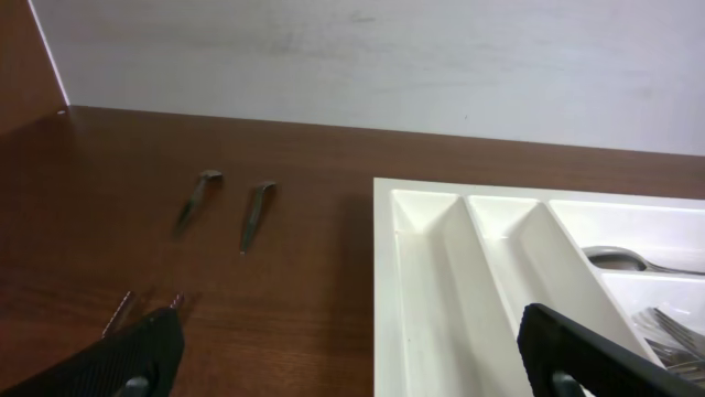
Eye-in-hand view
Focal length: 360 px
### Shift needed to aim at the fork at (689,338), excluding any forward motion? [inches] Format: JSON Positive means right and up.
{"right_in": 10.5, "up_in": -6.0}

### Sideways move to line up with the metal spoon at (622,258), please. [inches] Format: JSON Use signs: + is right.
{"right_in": 10.9}

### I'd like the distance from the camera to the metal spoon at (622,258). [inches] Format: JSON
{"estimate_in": 14.4}

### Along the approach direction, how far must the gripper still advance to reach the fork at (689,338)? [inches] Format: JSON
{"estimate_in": 5.3}

